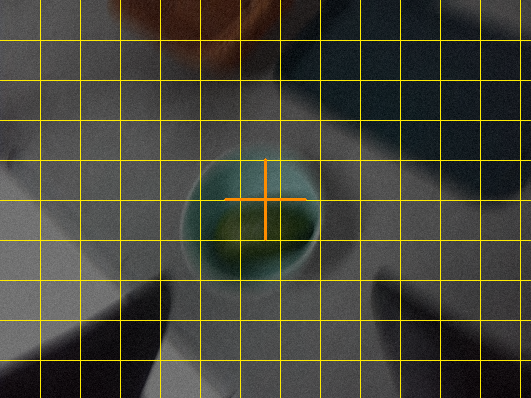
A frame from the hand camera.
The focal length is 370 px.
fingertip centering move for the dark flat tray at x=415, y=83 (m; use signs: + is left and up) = [-0.139, +0.044]
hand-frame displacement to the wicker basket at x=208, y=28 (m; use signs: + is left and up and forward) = [+0.077, +0.099, +0.395]
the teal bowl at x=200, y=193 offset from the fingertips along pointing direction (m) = 0.200
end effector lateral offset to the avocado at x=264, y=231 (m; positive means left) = +0.007
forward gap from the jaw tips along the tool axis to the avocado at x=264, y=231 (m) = 0.165
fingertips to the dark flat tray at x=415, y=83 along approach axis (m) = 0.279
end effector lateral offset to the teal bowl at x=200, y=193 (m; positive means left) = +0.063
